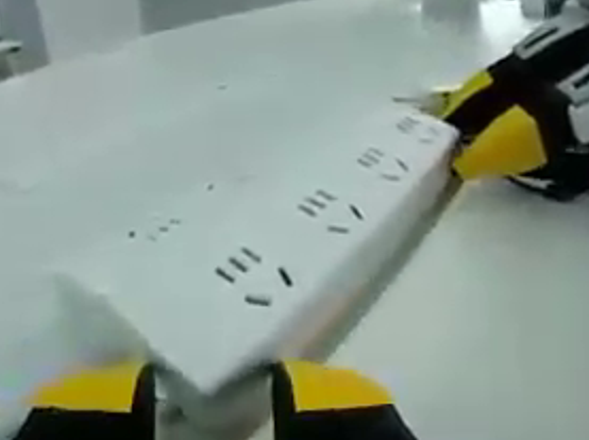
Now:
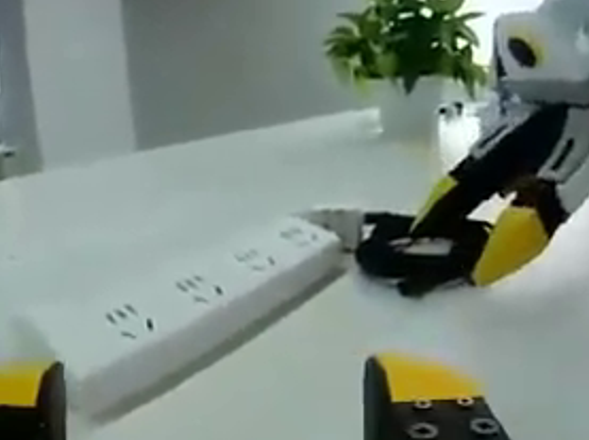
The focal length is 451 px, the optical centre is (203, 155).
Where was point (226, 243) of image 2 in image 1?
[346, 141]
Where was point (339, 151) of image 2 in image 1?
[385, 29]
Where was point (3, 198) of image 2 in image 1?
[14, 100]
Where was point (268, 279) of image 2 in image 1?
[413, 190]
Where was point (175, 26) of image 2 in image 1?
out of view
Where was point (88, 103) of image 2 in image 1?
out of view
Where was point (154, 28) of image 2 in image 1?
out of view
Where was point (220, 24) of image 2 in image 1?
out of view
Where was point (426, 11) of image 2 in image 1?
out of view
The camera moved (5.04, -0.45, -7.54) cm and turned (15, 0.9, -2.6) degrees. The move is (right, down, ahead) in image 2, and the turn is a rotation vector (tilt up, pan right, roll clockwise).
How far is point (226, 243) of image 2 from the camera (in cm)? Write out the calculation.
Same point in image 1: (346, 141)
Lens distortion: small
Corrected for the turn = (346, 141) rotated by (-15, -0.9, 2.6) degrees = (340, 267)
Disparity in x = 340 − 226 = 114 px
Pixels from centre = 340 − 203 = 137 px
Depth = (focal length × move right − pixels from centre × move ahead) / disparity = (451 × 5.04 − 137 × (-7.54)) / 114 = (2273.04 − (-1032.98)) / 114 = 3306.02 / 114 = 29.0 cm
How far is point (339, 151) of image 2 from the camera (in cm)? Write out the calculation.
Same point in image 1: (385, 29)
Lens distortion: too large to triangulate
Depth by eye ≈ 79.0 cm
